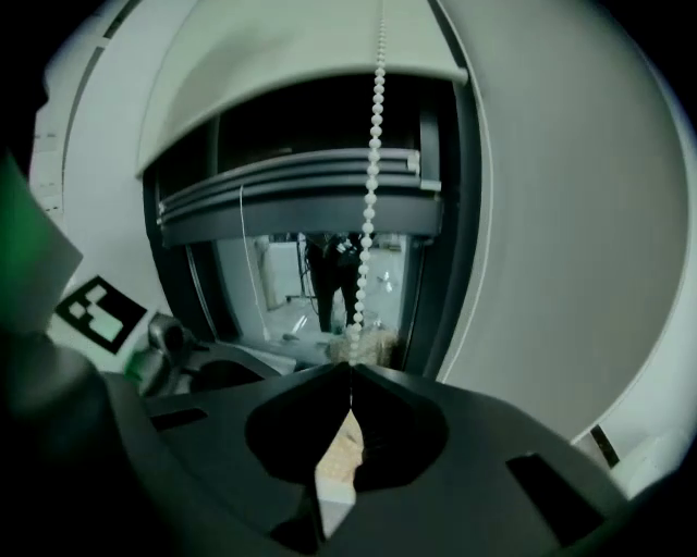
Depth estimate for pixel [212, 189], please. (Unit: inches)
roughly 9.8 in
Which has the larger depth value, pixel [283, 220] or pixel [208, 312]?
pixel [208, 312]
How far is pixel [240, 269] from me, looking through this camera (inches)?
roughly 20.4 in
